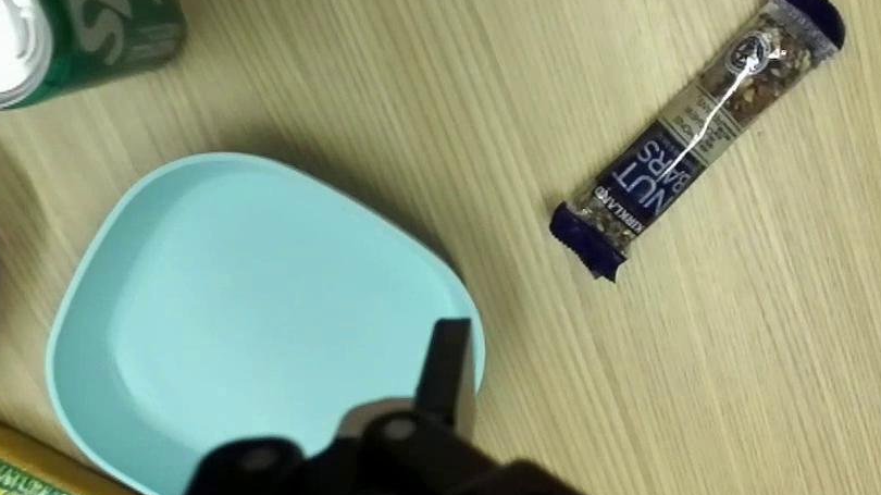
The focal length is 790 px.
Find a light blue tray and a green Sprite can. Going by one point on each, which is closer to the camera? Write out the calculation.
Light blue tray: pixel (237, 298), depth ~ 39.3 cm
Green Sprite can: pixel (97, 21), depth ~ 27.7 cm
Depths: 27.7 < 39.3
Closer to the camera: green Sprite can
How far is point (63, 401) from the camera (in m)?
0.378
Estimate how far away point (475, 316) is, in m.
0.376
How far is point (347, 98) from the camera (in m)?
0.367
